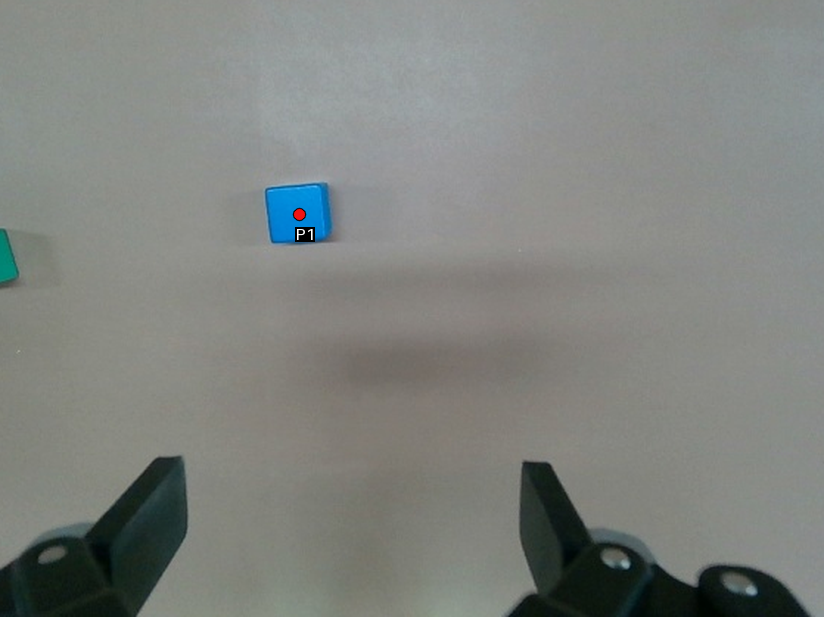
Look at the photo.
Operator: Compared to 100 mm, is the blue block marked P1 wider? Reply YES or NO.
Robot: NO.
